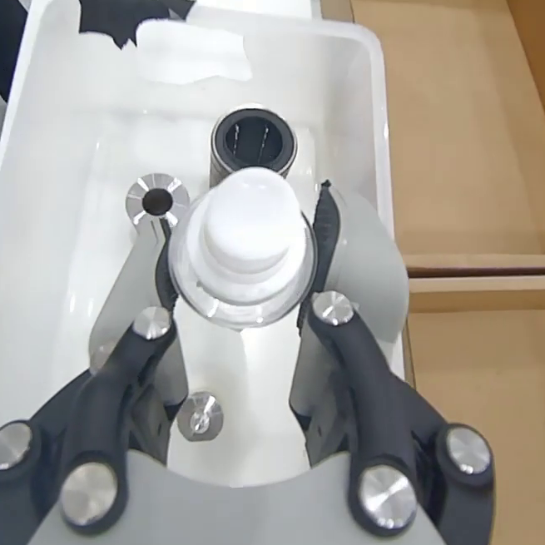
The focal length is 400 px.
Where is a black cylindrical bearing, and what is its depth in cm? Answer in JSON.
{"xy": [252, 143], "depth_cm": 25.2}
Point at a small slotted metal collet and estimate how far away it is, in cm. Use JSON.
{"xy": [156, 200], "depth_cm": 23.9}
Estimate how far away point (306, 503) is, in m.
0.056
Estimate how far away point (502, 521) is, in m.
0.239
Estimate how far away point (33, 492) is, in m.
0.061
